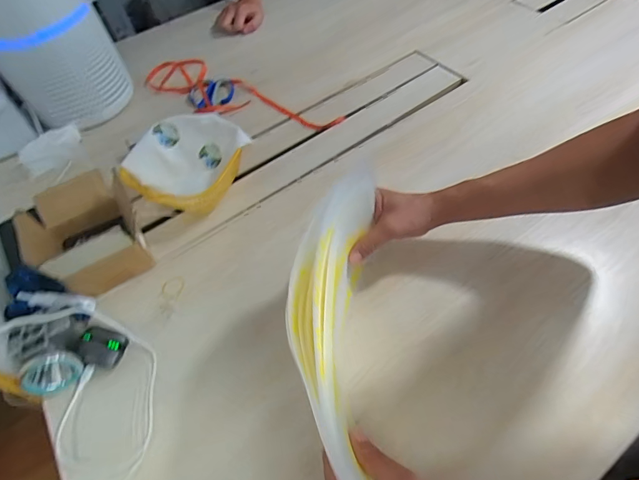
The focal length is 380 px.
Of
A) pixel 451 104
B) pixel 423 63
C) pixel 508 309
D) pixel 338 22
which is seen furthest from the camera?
pixel 338 22

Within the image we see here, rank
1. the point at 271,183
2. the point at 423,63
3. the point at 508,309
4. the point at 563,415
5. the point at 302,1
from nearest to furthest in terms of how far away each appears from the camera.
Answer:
the point at 563,415, the point at 508,309, the point at 271,183, the point at 423,63, the point at 302,1

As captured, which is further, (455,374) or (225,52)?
(225,52)

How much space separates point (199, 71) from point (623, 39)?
0.871 metres

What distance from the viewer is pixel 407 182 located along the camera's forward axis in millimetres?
612

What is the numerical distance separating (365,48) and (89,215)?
2.032 feet

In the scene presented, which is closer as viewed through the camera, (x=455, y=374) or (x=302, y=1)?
(x=455, y=374)

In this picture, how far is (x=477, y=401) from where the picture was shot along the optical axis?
16.30 inches

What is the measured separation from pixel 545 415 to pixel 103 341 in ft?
1.704

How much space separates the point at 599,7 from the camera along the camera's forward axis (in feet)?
2.705

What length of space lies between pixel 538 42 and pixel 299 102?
51.2 centimetres

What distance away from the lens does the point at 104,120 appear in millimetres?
756

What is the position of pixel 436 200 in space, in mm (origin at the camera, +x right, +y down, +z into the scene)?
(141, -48, 453)

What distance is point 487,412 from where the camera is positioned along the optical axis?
1.335ft

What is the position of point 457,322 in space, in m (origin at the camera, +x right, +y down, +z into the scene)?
(0.171, 0.102, 0.467)

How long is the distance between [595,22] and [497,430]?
87.3 centimetres

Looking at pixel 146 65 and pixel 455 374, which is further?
pixel 146 65

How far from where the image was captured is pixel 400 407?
417 millimetres

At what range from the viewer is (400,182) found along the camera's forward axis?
24.07 inches

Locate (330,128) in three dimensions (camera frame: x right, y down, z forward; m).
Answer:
(0.020, -0.202, 0.681)

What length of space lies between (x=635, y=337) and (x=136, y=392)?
595 millimetres

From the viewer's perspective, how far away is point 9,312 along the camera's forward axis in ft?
1.619

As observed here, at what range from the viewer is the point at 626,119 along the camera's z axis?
0.390 m
